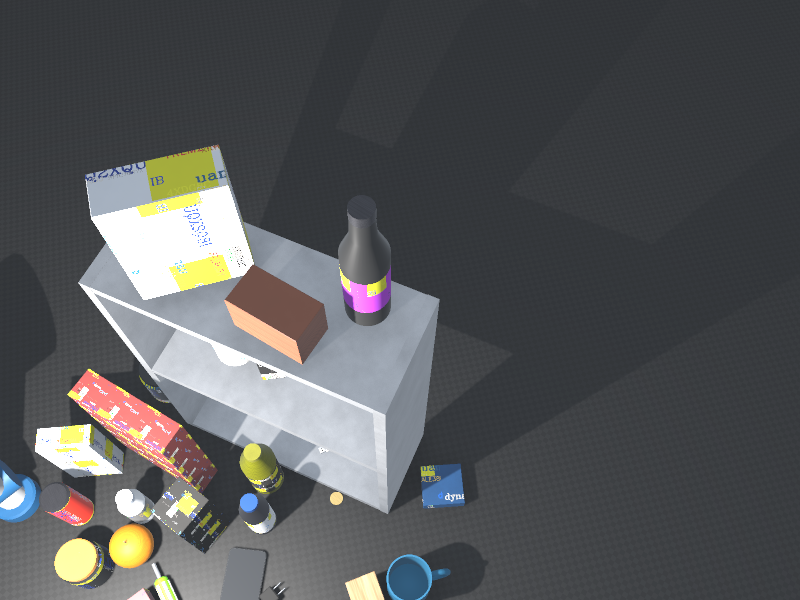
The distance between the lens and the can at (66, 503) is 1.4m.
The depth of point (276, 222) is 1.8m.
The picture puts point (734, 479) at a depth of 1.5m.
